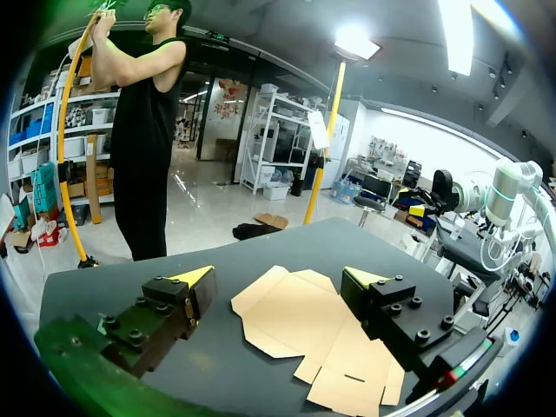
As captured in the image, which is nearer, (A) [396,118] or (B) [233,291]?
(B) [233,291]

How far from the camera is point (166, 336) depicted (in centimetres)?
4.5

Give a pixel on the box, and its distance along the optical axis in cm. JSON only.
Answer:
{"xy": [314, 322], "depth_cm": 30.6}

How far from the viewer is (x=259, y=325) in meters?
0.282

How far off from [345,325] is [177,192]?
9.569 ft

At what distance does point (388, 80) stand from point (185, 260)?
16.024ft

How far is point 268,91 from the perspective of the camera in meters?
2.772

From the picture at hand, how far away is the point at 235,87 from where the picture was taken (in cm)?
287.2

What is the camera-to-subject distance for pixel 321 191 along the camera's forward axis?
4.260 meters

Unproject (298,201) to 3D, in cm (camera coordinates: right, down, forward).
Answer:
(34.1, -3.7, 330.1)

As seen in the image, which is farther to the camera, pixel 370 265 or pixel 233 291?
pixel 370 265

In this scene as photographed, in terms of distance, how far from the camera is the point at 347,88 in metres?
3.994

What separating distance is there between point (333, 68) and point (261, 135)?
7.601 ft

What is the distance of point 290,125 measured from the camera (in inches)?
130.12

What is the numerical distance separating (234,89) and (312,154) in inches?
82.78

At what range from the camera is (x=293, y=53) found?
2599 mm

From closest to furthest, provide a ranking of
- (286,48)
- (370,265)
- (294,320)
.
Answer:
(294,320), (370,265), (286,48)

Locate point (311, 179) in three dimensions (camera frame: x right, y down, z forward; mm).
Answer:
(719, -556, 4073)
